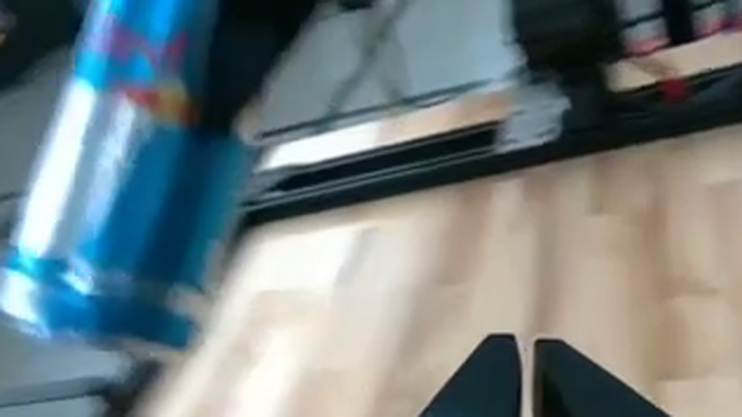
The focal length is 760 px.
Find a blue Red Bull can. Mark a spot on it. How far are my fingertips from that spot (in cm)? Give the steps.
Where the fingertips would meet: at (526, 369), depth ≈ 11.0 cm
Blue Red Bull can: at (129, 216), depth ≈ 19.7 cm
Ahead = object depth - fingertip depth = 19.7 - 11.0 = 8.7 cm
Right of the fingertips ≈ -9.5 cm
Down from the fingertips ≈ -2.4 cm
Straight-line distance = sqrt(ahead^2 + right^2 + down^2) = sqrt(8.7^2 + (-9.5)^2 + (-2.4)^2) = 13.1 cm
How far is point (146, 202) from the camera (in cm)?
19.9
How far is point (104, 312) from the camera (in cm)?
19.8
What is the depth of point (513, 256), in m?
0.593
